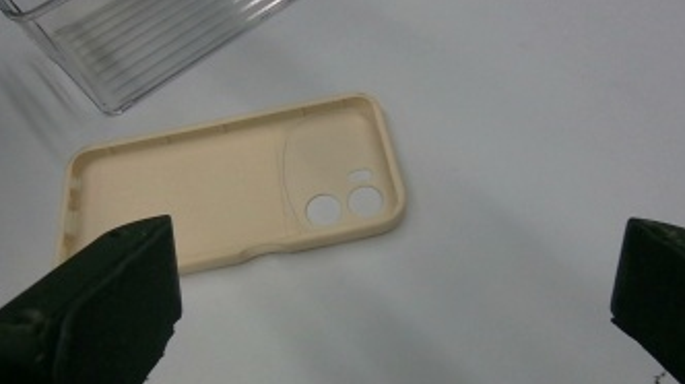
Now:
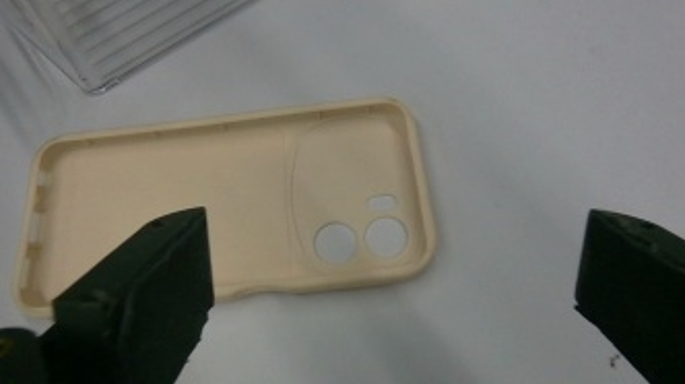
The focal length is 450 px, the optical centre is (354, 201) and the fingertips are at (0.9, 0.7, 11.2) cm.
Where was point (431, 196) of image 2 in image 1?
[400, 166]
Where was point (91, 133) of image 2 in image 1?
[113, 141]
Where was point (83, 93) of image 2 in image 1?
[103, 115]
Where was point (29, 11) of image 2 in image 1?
[63, 47]
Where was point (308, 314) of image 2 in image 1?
[301, 267]
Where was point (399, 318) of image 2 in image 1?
[379, 262]
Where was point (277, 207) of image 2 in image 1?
[272, 187]
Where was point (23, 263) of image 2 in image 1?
[61, 250]
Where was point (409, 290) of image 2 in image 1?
[386, 239]
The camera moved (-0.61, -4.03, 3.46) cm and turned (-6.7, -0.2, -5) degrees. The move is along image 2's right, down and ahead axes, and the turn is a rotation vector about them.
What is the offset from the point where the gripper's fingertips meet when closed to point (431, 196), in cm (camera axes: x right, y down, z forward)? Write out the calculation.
In image 1: (400, 166)
Lens distortion: small
With the camera's turn undone = (400, 166) rotated by (6.7, 0.2, 5) degrees = (408, 117)
Parallax in y = 117 - 196 = -79 px
Pixels from centre = 117 - 201 = -84 px
Depth = (focal length * move down - pixels from centre * move ahead) / parallax = (450 * (-4.03) - (-84) * 3.46) / (-79) = (-1813.5 - (-290.64)) / (-79) = -1522.86 / (-79) = 19.3 cm
Right of the camera = (x - centre x) * depth / focal length = (431 - 354) * 19.3 / 450 = 3.3 cm
Down from the camera = (y - centre y) * depth / focal length = (196 - 201) * 19.3 / 450 = -0.2 cm
From the fingertips = (right, down, depth) - fingertips = (3.3, -0.2, 19.3) - (0.9, 0.7, 11.2) = (2.4, -0.9, 8.1) cm
Between the fingers? no
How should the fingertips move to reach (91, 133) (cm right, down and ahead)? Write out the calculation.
In image 1: (113, 141)
Lens distortion: small
With the camera's turn undone = (113, 141) rotated by (6.7, 0.2, 5) degrees = (117, 65)
Parallax in y = 65 - 133 = -68 px
Pixels from centre = 65 - 201 = -136 px
Depth = (focal length * move down - pixels from centre * move ahead) / parallax = (450 * (-4.03) - (-136) * 3.46) / (-68) = (-1813.5 - (-470.56)) / (-68) = -1342.94 / (-68) = 19.7 cm
Right of the camera = (x - centre x) * depth / focal length = (91 - 354) * 19.7 / 450 = -11.5 cm
Down from the camera = (y - centre y) * depth / focal length = (133 - 201) * 19.7 / 450 = -3.0 cm
From the fingertips = (right, down, depth) - fingertips = (-11.5, -3.0, 19.7) - (0.9, 0.7, 11.2) = (-12.4, -3.7, 8.5) cm
Between the fingers? no
